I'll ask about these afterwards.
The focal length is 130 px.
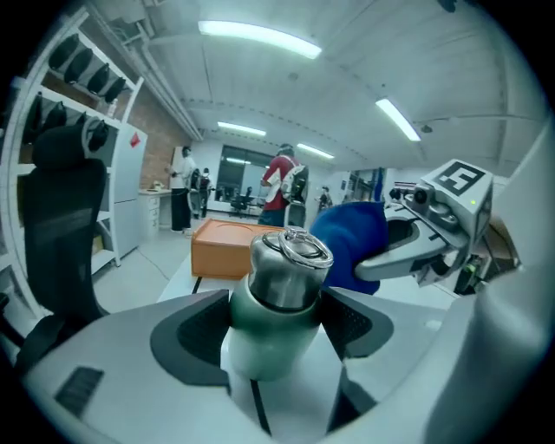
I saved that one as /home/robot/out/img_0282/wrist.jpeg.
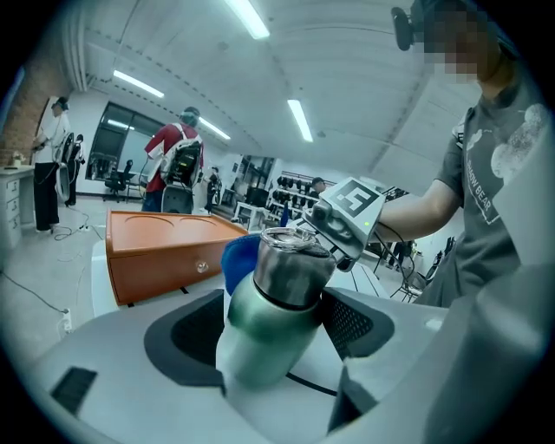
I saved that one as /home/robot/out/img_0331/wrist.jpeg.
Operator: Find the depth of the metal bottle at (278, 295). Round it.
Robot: roughly 6 centimetres
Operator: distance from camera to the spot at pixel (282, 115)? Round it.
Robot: roughly 239 centimetres
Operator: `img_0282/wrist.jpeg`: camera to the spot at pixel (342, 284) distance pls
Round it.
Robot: roughly 12 centimetres
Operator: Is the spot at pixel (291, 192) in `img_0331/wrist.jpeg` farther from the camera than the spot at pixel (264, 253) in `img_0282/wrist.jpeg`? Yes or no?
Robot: yes
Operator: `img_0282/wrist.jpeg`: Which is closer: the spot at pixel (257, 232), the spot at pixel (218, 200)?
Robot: the spot at pixel (257, 232)
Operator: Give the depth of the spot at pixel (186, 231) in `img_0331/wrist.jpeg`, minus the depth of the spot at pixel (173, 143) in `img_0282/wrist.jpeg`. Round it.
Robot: -239 centimetres
